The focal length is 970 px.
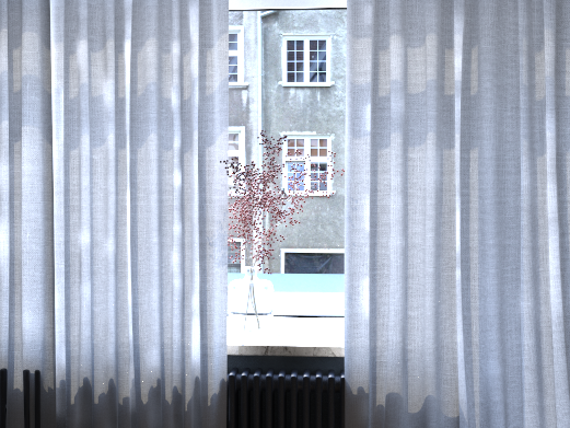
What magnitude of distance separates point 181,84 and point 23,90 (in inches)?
24.4

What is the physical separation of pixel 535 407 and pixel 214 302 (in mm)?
1200

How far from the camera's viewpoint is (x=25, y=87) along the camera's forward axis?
11.9ft

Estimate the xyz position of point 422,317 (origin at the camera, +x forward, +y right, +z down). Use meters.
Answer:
(3.51, 0.49, 0.37)

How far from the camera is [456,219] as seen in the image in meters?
3.52

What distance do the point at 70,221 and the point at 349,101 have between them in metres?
1.11

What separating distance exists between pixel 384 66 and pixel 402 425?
1.30m

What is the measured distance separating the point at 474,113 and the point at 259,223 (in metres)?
0.90

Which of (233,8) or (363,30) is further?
(233,8)

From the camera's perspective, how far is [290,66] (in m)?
3.92

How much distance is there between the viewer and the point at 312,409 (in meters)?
3.75

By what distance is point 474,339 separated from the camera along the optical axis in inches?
137

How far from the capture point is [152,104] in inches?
140

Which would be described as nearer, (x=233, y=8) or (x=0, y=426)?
(x=0, y=426)

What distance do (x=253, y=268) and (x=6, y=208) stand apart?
0.98 meters

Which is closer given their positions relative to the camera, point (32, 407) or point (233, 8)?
point (32, 407)

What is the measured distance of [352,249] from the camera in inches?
139

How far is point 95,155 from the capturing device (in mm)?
3539

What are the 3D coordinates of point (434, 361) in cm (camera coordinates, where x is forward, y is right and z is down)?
(354, 54, 53)

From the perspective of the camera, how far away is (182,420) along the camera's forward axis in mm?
3579

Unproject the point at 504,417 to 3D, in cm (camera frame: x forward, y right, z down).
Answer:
(351, 78, 73)
